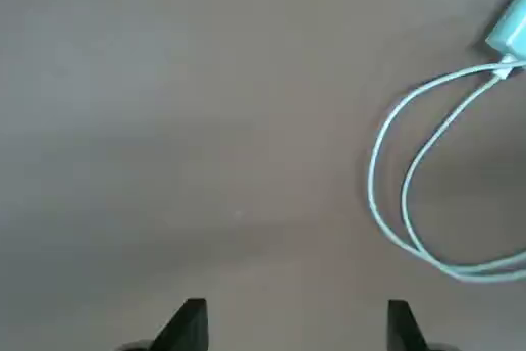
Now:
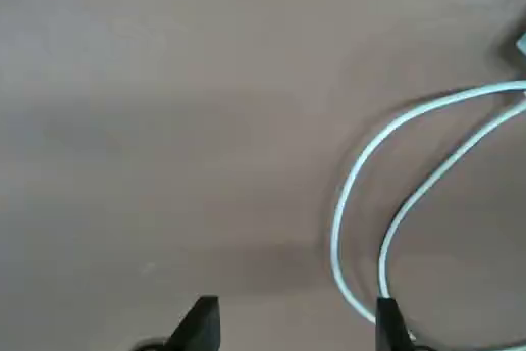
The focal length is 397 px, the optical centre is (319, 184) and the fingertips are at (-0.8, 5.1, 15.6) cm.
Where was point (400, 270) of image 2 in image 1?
[417, 205]
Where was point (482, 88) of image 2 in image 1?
[464, 70]
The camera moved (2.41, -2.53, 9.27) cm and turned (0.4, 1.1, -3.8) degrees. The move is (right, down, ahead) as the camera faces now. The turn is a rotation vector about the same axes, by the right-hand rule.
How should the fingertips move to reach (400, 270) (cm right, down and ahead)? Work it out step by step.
Match in image 1: (417, 205)
Lens distortion: small
Corrected for the turn = (417, 205) rotated by (-0.4, -1.1, 3.8) degrees = (407, 214)
Parallax in y = 214 - 270 = -56 px
Pixels from centre = 214 - 184 = 30 px
Depth = (focal length × move down - pixels from centre × move ahead) / parallax = (397 × (-2.53) - 30 × 9.27) / (-56) = (-1004.41 - 278.1) / (-56) = -1282.51 / (-56) = 22.9 cm
Right of the camera = (x - centre x) × depth / focal length = (400 - 319) × 22.9 / 397 = 4.7 cm
Down from the camera = (y - centre y) × depth / focal length = (270 - 184) × 22.9 / 397 = 5.0 cm
Offset = (right, down, depth) - fingertips = (4.7, 5.0, 22.9) - (-0.8, 5.1, 15.6) = (5.5, -0.1, 7.3) cm
If I closed now, would that point be between the fingertips? no
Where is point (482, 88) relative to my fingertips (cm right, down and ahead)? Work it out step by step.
Match in image 1: (464, 70)
Lens distortion: small
Corrected for the turn = (464, 70) rotated by (-0.4, -1.1, 3.8) degrees = (462, 83)
Parallax in x = 462 - 482 = -20 px
Pixels from centre = 462 - 319 = 143 px
Depth = (focal length × move right - pixels from centre × move ahead) / parallax = (397 × 2.41 - 143 × 9.27) / (-20) = (956.77 - 1325.61) / (-20) = -368.84 / (-20) = 18.4 cm
Right of the camera = (x - centre x) × depth / focal length = (482 - 319) × 18.4 / 397 = 7.6 cm
Down from the camera = (y - centre y) × depth / focal length = (88 - 184) × 18.4 / 397 = -4.4 cm
Offset = (right, down, depth) - fingertips = (7.6, -4.4, 18.4) - (-0.8, 5.1, 15.6) = (8.4, -9.5, 2.8) cm
If I closed now, would that point be between the fingertips? no
